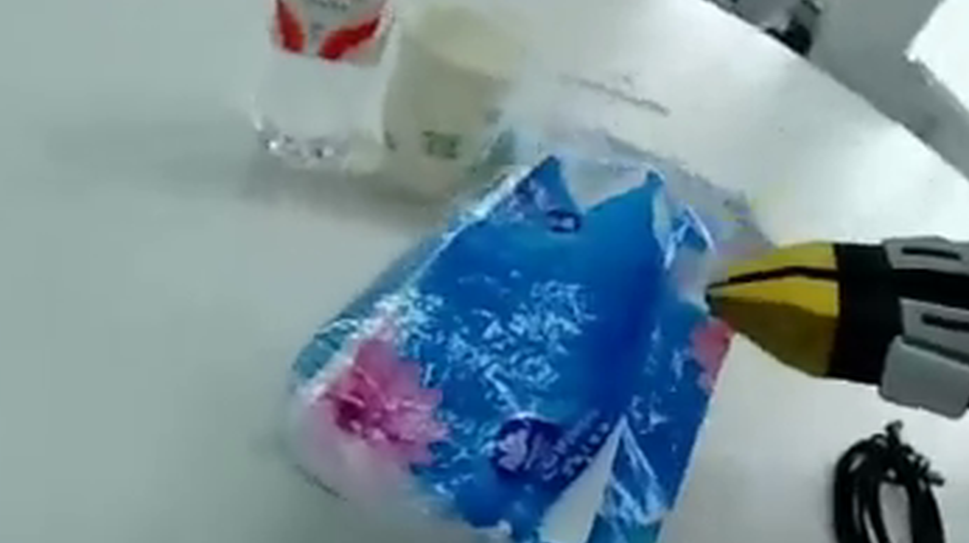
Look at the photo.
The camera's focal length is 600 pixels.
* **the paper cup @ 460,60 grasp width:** 55 millimeters
